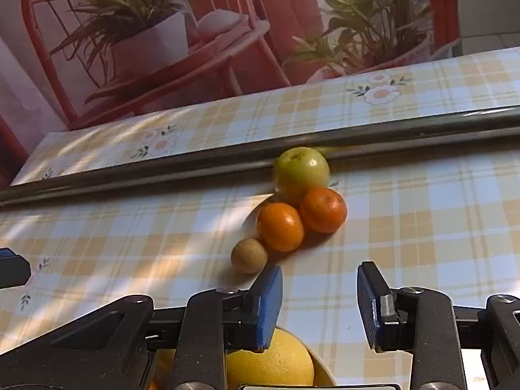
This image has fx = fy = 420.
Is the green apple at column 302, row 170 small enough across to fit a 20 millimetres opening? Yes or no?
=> no
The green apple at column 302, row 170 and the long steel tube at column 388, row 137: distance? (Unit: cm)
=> Approximately 8.0 centimetres.
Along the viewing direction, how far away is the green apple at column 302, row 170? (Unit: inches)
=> That's 13.0 inches.
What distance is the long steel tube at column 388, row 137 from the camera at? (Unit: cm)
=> 35.1 centimetres from the camera.
